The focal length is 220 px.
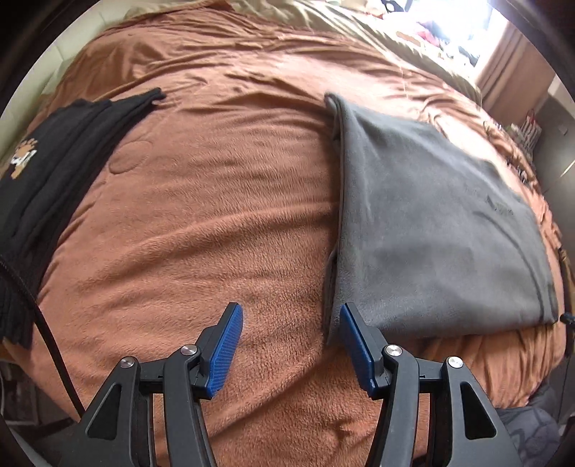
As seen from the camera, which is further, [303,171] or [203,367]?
[303,171]

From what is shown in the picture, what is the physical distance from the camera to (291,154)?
0.664 feet

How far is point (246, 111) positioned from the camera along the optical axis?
0.23m

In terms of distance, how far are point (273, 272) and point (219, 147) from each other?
13.6 cm

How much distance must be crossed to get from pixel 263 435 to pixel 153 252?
0.14 meters

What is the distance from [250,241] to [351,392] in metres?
0.12

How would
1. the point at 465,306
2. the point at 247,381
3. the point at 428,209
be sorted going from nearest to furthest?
1. the point at 247,381
2. the point at 465,306
3. the point at 428,209

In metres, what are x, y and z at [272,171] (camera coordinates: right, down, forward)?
(-0.014, -0.069, 0.188)

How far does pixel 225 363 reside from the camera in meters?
0.08

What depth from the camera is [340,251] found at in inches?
5.83

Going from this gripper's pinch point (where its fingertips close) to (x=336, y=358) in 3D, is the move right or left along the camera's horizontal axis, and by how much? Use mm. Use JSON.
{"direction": "right", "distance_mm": 31}

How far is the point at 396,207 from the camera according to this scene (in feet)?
0.59

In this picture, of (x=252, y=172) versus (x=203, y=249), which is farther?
(x=252, y=172)

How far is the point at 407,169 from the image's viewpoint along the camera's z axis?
208mm

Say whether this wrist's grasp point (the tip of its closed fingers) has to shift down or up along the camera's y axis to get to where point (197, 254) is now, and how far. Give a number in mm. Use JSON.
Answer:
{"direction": "up", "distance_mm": 31}

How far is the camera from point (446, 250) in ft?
0.53

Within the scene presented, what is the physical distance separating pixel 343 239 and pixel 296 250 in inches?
1.33

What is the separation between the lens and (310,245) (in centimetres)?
16.2

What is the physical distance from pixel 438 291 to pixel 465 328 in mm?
44

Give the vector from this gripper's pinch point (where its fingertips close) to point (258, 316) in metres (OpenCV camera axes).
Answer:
(-0.018, 0.007, 0.001)

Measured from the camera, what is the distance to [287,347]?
12.7 centimetres

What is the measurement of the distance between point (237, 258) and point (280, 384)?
0.282 ft

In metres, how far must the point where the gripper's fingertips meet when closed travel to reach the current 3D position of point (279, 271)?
0.03

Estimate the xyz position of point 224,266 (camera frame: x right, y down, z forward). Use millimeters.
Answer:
(-43, 11, 143)

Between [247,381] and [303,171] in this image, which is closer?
[247,381]

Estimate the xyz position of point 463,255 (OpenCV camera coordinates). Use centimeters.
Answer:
(16.3, 0.6, 16.0)

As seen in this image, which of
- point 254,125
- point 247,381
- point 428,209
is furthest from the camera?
point 254,125
